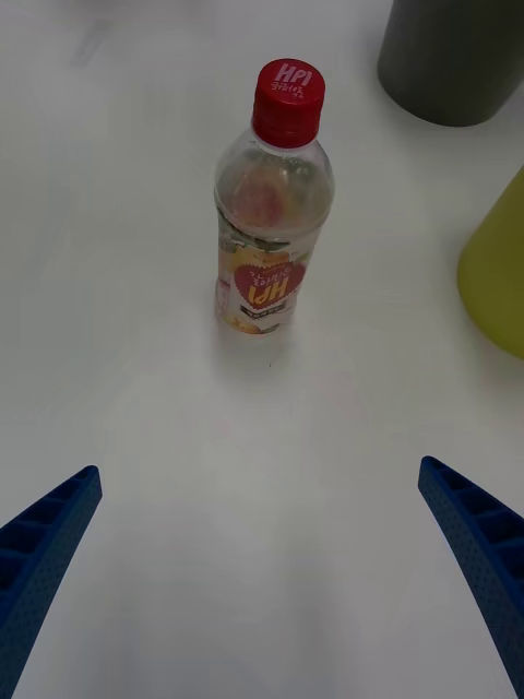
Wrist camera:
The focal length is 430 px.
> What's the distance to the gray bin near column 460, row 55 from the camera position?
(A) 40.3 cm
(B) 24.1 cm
(A) 40.3 cm
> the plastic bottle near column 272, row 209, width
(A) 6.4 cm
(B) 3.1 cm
(A) 6.4 cm
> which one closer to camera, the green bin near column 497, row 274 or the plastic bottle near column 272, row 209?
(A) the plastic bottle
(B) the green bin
(A) the plastic bottle
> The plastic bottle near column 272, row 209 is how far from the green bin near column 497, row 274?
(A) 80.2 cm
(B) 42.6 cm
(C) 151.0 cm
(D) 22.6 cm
(D) 22.6 cm
